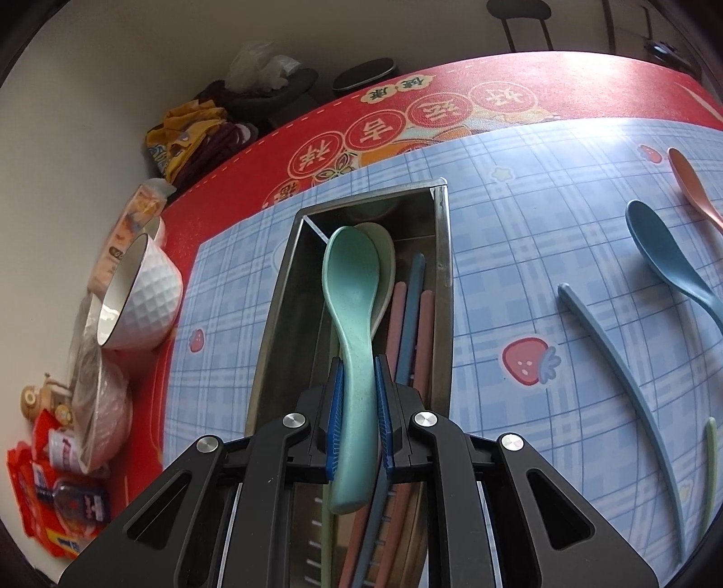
Looking at this photo, is pixel <402, 290> farther from the camera than pixel <446, 200>? Answer yes or no.
yes
How far is pixel <446, 200> from the pale green spoon located at <384, 258>? In m, please. Roughly is fine.
That's roughly 0.05 meters.
which is nearer, pixel <135, 177> or the pale green spoon located at <384, 258>
I'd say the pale green spoon located at <384, 258>.
Distance of pixel <402, 290> relative to the teal spoon located at <350, 290>? In m, please. Roughly is fine.
Around 0.03 meters.
